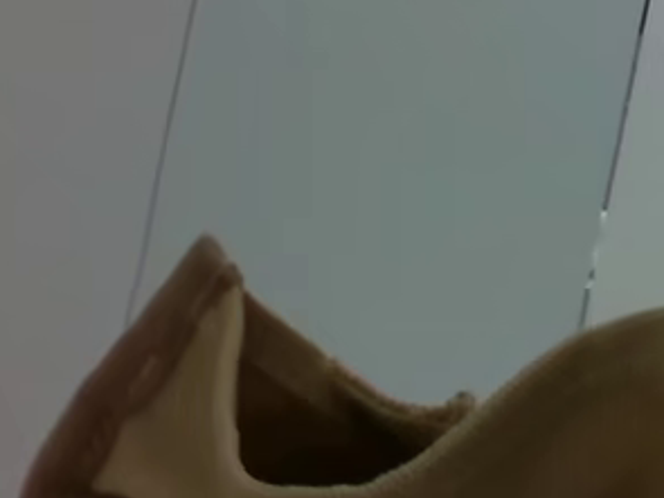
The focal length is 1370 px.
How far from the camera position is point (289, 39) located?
63.3 centimetres

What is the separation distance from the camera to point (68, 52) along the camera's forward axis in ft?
1.758

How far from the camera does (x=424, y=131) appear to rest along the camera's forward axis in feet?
2.392

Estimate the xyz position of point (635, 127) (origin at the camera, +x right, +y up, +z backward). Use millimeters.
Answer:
(201, 81, -901)

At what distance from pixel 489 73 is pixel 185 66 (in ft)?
0.780

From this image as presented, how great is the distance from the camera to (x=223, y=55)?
602 millimetres

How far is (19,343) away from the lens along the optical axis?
1.779 feet

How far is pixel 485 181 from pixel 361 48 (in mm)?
145

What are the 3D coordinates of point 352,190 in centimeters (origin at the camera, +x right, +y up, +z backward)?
(1.0, 3.0, -69.0)

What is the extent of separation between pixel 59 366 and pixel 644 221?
46.3cm

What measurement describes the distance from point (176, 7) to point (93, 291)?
0.406 ft

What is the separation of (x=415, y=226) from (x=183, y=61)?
20.0cm

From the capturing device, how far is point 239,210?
2.062ft

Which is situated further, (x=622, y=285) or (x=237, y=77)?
(x=622, y=285)

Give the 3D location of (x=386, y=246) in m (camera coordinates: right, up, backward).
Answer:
(0.028, 0.001, -0.721)

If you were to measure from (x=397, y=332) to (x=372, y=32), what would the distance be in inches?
6.62

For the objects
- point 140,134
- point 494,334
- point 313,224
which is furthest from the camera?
point 494,334

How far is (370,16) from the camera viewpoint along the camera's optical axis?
67.6 cm

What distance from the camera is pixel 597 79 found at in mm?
868

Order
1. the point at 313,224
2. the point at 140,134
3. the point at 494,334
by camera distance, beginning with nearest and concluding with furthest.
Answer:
the point at 140,134
the point at 313,224
the point at 494,334

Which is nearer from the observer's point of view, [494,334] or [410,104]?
[410,104]

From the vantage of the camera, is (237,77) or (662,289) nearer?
(237,77)

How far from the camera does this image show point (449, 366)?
793 mm
